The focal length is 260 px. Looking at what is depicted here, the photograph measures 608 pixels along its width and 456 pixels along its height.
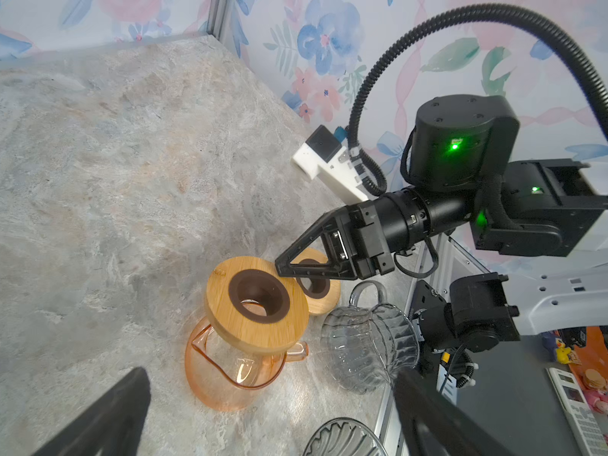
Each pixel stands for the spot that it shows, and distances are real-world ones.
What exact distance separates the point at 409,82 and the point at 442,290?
415mm

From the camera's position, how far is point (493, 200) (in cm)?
24.5

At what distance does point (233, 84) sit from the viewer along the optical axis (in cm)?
57.8

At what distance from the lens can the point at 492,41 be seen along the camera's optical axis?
1.614ft

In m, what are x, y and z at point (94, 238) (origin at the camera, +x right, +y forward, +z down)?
(-0.258, 0.286, 0.012)

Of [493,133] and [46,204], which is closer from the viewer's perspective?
[493,133]

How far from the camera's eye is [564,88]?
48.7 centimetres

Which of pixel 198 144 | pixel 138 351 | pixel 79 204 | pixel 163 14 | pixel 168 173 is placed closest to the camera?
pixel 138 351

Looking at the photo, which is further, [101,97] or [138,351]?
[101,97]

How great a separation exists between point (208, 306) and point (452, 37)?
0.601 meters

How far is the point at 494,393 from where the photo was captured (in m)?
0.502

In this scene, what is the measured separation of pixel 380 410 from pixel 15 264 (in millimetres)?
484

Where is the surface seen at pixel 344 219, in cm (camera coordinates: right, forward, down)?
(3.7, 25.6, -0.7)

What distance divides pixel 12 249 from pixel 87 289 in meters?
0.086

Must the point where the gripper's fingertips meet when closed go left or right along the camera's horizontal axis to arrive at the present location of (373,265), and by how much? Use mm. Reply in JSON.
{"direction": "right", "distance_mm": 76}

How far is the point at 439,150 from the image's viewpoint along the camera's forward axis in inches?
8.82

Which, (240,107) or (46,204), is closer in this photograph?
(46,204)

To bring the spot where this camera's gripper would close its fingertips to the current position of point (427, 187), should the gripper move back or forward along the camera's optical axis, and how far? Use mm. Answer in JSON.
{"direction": "forward", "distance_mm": 162}

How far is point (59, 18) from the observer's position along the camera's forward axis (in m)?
0.383

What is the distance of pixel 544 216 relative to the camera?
0.241 metres

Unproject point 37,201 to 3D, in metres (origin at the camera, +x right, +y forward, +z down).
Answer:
(-0.322, 0.272, -0.030)

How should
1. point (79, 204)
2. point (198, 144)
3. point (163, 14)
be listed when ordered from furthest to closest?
point (163, 14), point (198, 144), point (79, 204)

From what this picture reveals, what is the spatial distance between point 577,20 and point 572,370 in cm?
65.3

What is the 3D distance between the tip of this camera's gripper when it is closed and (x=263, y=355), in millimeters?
127

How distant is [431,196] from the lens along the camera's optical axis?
26.9cm

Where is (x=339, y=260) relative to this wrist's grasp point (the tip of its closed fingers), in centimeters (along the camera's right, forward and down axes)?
(4.6, 17.0, -2.2)

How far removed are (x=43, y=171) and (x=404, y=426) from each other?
43.8cm
